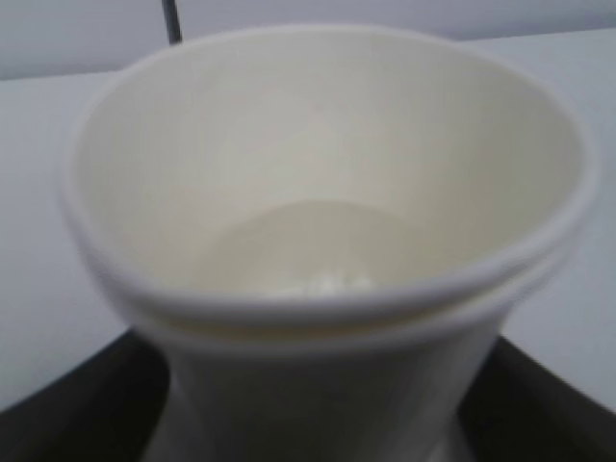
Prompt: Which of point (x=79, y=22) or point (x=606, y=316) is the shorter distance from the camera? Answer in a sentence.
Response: Point (x=606, y=316) is in front.

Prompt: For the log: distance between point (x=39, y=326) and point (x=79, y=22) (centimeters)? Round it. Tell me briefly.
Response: Around 21 cm.

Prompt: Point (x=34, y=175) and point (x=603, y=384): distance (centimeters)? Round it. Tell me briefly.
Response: Approximately 21 cm.

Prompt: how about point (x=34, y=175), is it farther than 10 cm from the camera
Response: yes

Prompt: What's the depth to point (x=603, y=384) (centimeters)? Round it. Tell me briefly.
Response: Roughly 12 cm.

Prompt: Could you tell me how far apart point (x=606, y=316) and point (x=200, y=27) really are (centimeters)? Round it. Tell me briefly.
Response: approx 25 cm

